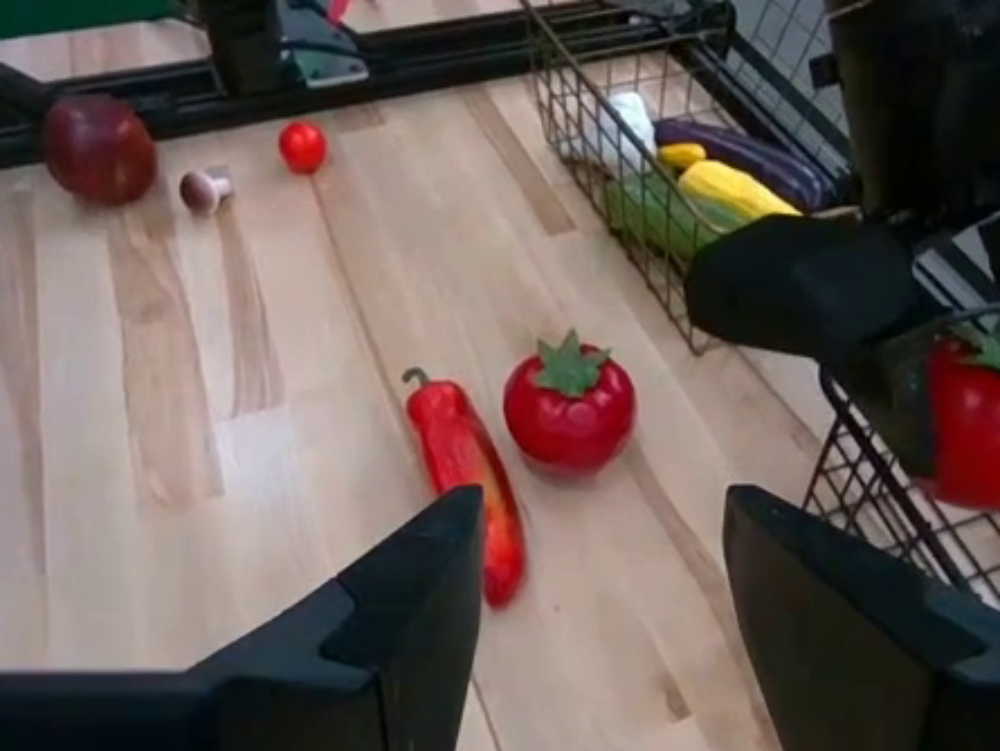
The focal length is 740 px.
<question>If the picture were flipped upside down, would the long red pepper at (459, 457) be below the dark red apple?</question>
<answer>No</answer>
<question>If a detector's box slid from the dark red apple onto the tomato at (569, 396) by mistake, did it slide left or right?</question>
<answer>Right</answer>
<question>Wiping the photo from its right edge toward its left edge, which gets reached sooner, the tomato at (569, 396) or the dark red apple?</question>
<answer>The tomato</answer>
